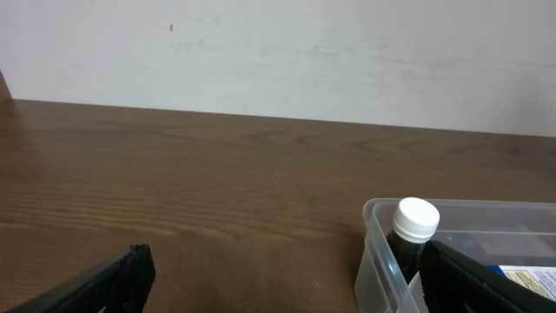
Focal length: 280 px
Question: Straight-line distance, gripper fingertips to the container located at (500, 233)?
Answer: roughly 11.0 in

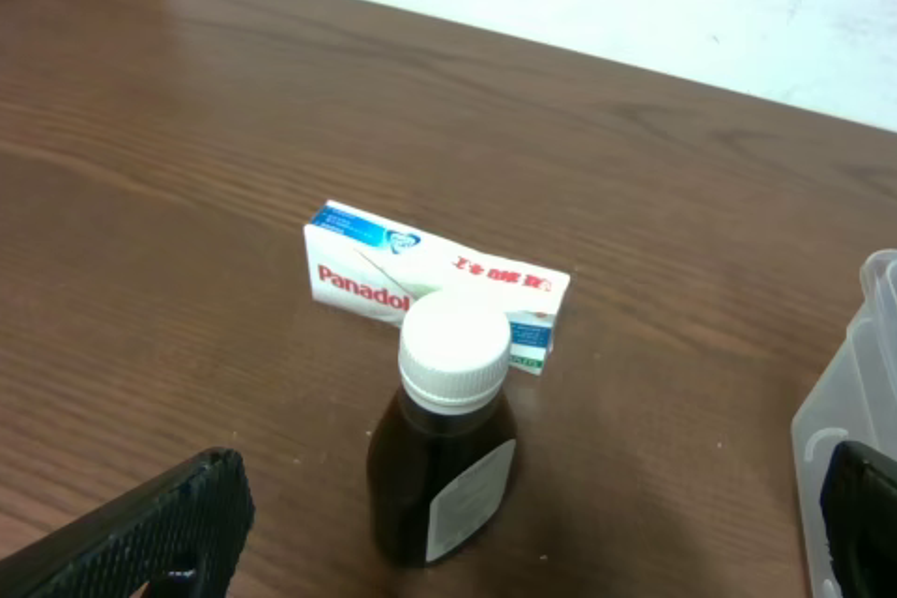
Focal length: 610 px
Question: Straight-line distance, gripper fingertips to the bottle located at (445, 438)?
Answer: roughly 3.1 in

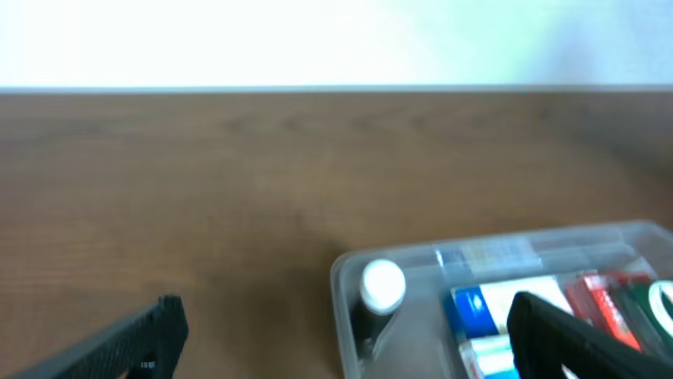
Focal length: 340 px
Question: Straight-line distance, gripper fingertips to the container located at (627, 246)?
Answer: roughly 14.4 in

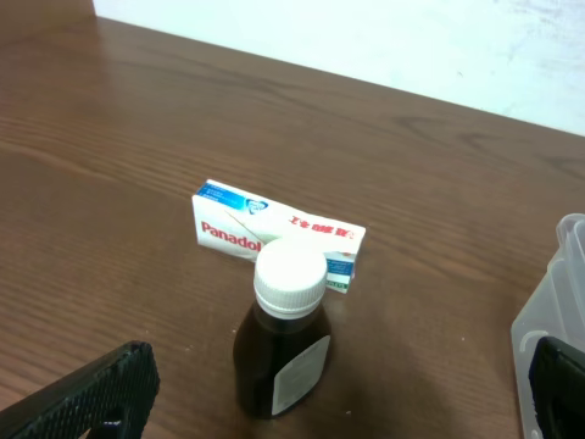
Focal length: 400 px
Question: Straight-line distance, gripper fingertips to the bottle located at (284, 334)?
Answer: roughly 3.1 in

